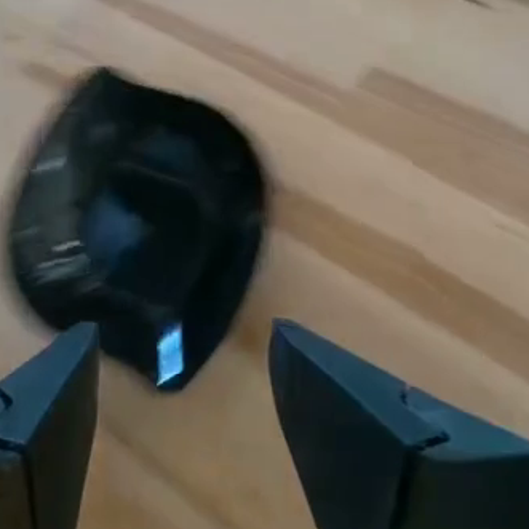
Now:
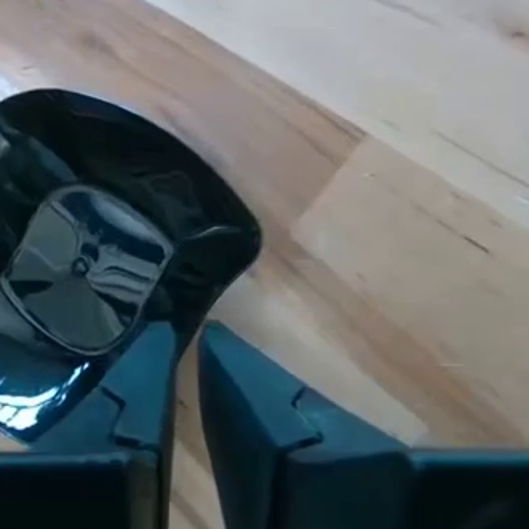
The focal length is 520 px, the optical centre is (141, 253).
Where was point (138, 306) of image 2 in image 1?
moved
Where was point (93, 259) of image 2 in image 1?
out of view
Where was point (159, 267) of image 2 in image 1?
moved
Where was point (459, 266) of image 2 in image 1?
out of view
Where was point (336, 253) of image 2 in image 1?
out of view
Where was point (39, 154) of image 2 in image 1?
out of view
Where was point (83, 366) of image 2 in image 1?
moved
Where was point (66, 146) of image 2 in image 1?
out of view
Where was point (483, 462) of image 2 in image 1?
on the gripper
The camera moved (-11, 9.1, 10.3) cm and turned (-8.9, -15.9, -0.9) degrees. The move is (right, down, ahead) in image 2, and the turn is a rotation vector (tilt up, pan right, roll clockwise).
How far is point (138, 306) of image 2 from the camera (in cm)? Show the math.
Match in image 1: it moved, so can't triangulate
Depth ≈ 12.2 cm
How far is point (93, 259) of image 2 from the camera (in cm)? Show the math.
Match in image 1: out of view, so can't triangulate
Depth ≈ 12.9 cm
